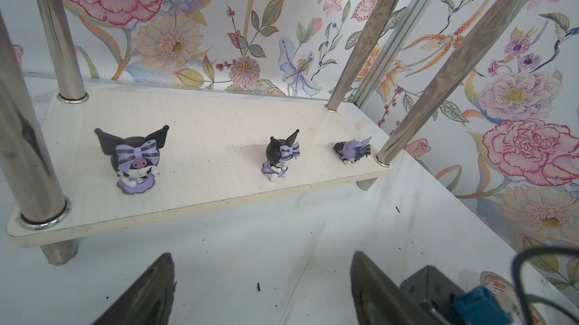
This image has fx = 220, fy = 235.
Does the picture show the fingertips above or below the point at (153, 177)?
below

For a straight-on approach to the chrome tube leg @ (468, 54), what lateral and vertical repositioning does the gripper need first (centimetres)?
right: 27.8 and up: 4.9

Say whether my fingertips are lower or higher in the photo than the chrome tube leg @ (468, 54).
lower

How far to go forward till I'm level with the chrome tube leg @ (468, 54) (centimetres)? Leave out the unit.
24.8

